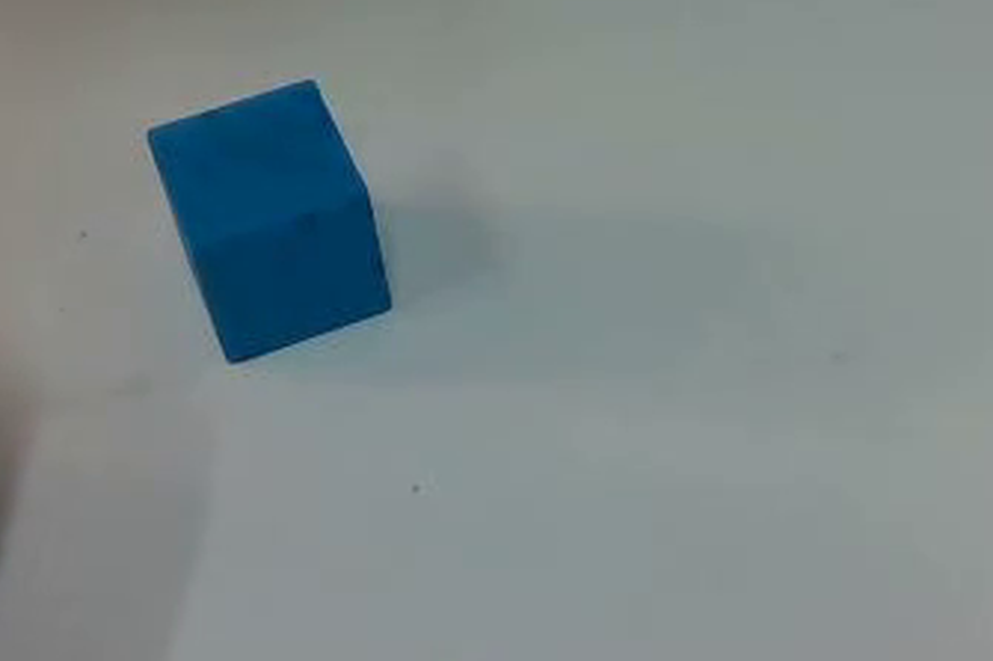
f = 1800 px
Query: Is the blue cube near x=271, y=220 small enough across to fit a 0.023 metres opening? Yes or no?
Result: no
